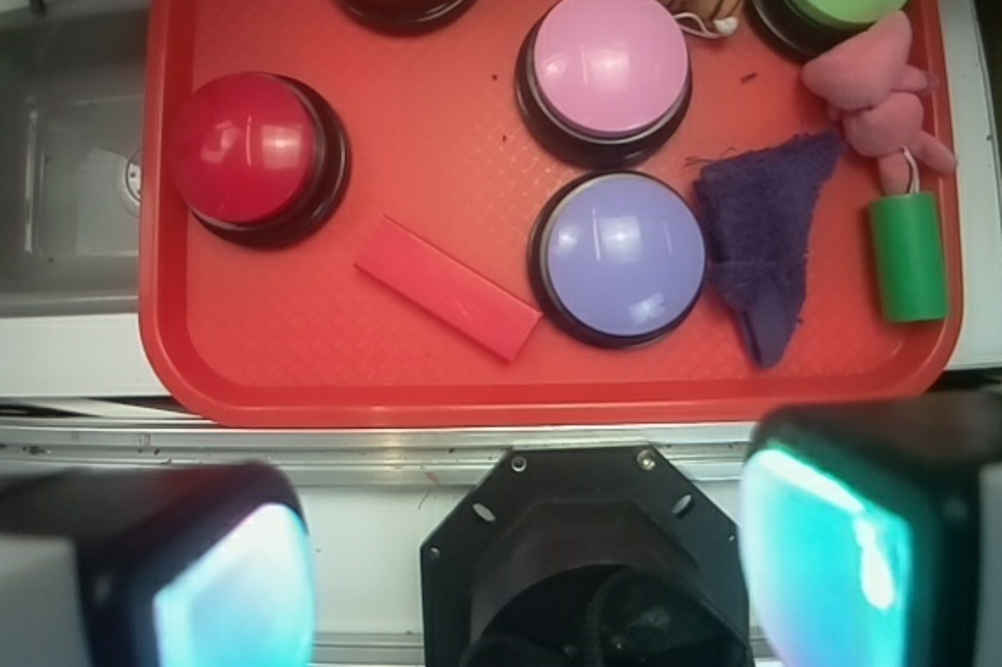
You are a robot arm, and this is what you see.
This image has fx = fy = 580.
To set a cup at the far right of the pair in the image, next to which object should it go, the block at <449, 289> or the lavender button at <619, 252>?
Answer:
the lavender button
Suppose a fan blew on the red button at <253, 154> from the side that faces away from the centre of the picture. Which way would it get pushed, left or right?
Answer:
right
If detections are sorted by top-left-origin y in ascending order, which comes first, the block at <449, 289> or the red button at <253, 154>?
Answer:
the red button
